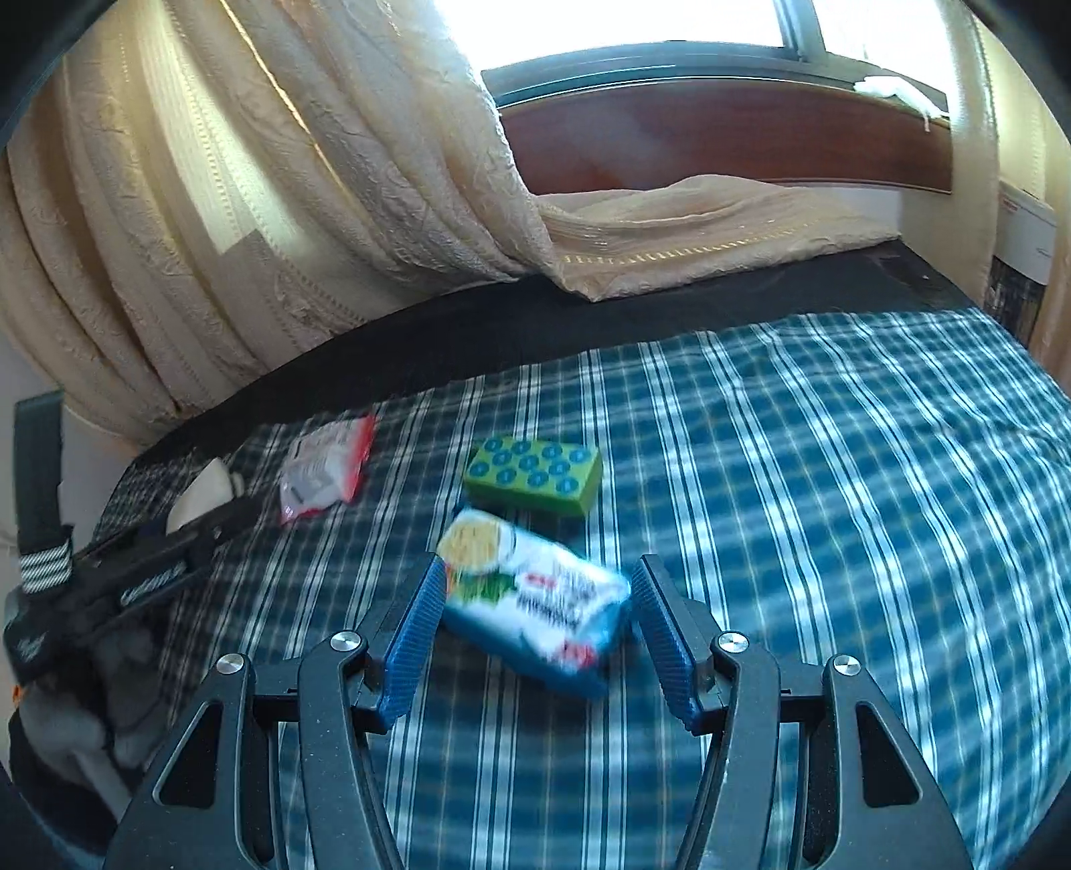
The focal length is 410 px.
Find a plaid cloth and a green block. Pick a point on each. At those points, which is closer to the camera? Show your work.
Plaid cloth: at (861, 484), depth ≈ 13.8 cm
Green block: at (511, 472), depth ≈ 18.5 cm
Comparison: 13.8 < 18.5
Closer: plaid cloth
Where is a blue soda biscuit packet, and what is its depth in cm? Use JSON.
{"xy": [526, 599], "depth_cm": 13.3}
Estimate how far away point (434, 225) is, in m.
0.230
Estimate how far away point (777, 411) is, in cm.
17.9
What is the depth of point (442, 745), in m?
0.122
